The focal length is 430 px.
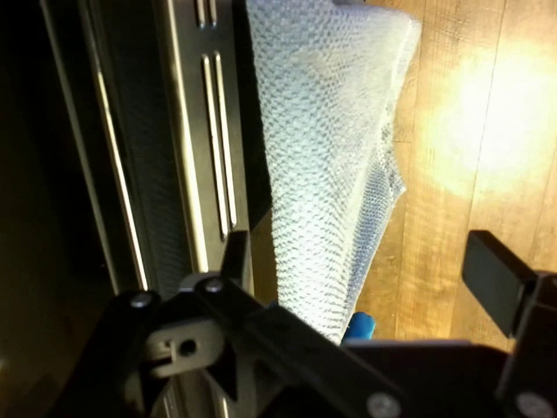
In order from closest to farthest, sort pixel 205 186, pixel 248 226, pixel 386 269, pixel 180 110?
1. pixel 180 110
2. pixel 205 186
3. pixel 248 226
4. pixel 386 269

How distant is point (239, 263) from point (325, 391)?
6.4 cm

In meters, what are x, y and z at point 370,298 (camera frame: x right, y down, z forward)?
(0.266, 0.258, 1.231)

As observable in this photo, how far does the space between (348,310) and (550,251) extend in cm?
91.6

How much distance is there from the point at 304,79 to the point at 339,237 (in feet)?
0.316

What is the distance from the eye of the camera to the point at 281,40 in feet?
0.628

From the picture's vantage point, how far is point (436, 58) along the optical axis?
91.8cm

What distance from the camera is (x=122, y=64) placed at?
165 millimetres

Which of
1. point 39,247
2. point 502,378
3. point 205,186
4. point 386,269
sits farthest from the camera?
point 386,269

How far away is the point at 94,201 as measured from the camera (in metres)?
0.181

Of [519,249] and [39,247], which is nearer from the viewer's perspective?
[39,247]

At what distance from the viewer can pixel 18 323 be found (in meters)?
0.739

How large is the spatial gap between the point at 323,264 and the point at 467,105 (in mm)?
835

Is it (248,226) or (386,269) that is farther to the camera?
(386,269)

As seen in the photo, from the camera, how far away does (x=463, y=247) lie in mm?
1070

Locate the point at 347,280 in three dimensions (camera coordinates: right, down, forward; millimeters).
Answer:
(51, 53, 314)

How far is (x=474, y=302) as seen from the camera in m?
1.119

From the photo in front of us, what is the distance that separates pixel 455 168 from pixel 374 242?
703 millimetres

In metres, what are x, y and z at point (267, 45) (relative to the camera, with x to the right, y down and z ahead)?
(-0.005, -0.075, 0.195)

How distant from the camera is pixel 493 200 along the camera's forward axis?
0.999 metres

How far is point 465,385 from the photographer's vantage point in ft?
0.275

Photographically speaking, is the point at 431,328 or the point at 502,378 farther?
the point at 431,328

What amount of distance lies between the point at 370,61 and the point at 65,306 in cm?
77.2
